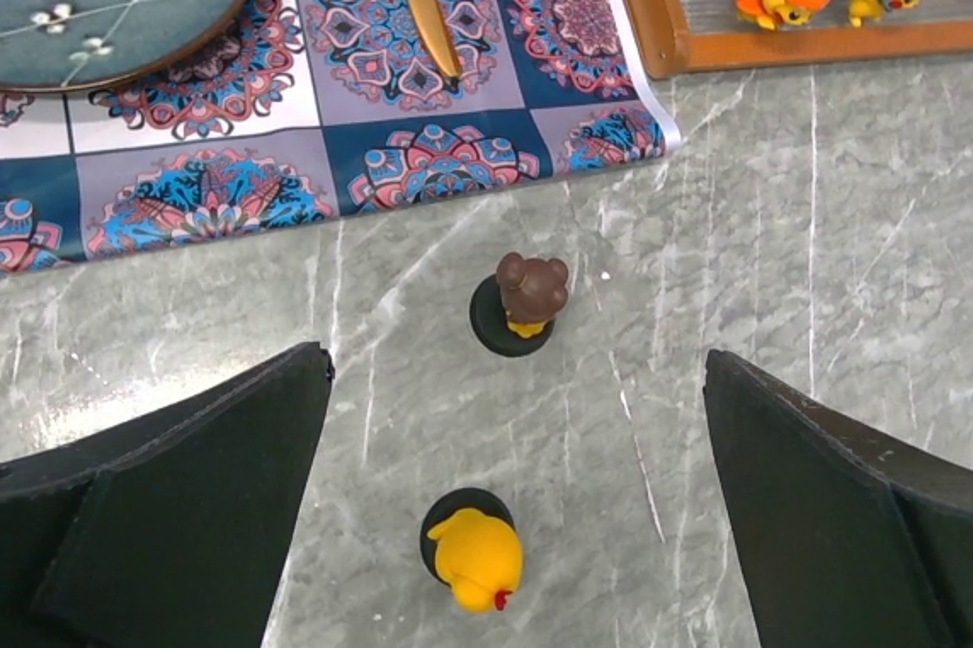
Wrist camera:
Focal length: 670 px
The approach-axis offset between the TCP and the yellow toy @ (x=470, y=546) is 1.0cm.
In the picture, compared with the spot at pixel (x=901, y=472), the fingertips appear higher.
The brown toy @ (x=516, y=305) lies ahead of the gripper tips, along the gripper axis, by 11.2cm.
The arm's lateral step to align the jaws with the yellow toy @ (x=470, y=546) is 2.4cm to the left.
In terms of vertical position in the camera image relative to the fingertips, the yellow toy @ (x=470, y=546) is further down.
